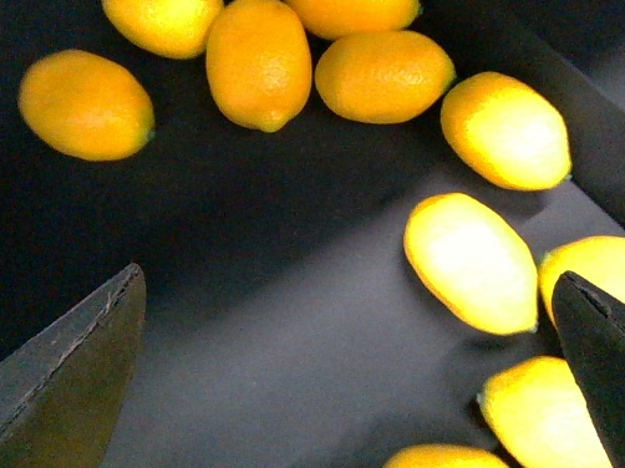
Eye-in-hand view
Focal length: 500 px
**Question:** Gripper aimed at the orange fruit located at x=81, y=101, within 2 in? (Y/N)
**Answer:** N

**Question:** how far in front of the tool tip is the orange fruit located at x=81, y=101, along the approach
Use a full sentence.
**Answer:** To be level with the orange fruit located at x=81, y=101, the gripper must still advance 0.199 m.

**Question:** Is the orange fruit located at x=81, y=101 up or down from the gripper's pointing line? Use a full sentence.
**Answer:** In gripper coordinates, pointing straight at the orange fruit located at x=81, y=101 requires the gripper to move down.

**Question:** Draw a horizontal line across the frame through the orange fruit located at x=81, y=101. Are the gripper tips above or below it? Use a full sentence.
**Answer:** In the frame, the gripper tips are below the orange fruit located at x=81, y=101.

